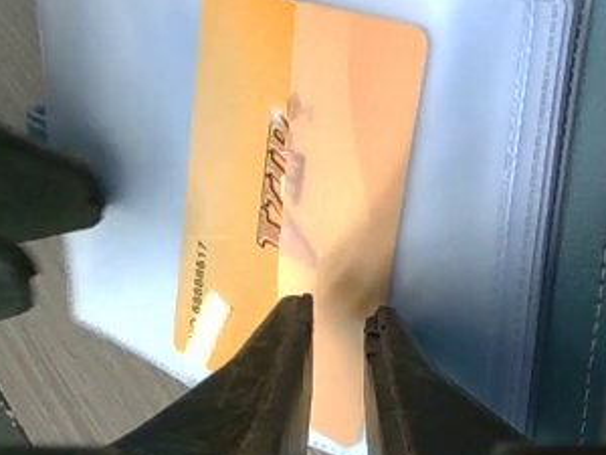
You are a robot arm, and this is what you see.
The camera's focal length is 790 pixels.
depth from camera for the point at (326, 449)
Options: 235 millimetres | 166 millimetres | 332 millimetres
166 millimetres
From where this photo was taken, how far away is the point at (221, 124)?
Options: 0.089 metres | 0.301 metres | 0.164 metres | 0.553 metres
0.164 metres
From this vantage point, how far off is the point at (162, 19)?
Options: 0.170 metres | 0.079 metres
0.170 metres
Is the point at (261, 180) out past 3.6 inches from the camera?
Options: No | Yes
Yes
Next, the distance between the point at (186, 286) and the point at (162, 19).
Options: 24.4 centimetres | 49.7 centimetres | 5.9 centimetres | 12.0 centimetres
5.9 centimetres
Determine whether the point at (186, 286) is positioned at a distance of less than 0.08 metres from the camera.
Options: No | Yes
No
